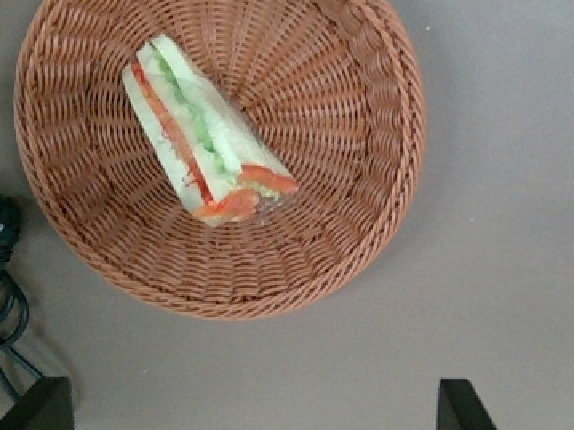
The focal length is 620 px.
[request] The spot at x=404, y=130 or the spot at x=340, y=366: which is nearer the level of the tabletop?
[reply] The spot at x=340, y=366 is lower.
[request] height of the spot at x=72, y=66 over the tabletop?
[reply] Its height is 1.8 cm.
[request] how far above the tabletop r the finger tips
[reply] The drop is 33.8 cm.
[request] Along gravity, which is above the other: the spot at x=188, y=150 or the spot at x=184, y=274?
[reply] It's the spot at x=188, y=150.
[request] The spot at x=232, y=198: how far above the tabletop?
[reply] Its height is 11.7 cm.
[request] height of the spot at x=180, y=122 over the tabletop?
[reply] Its height is 7.4 cm.
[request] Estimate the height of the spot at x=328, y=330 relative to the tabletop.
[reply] Its height is 0.0 cm.
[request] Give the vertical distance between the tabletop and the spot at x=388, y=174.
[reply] Its height is 4.1 cm.
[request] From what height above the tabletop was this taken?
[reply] It's 47.9 cm up.
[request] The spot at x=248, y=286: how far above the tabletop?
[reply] It's 3.4 cm up.
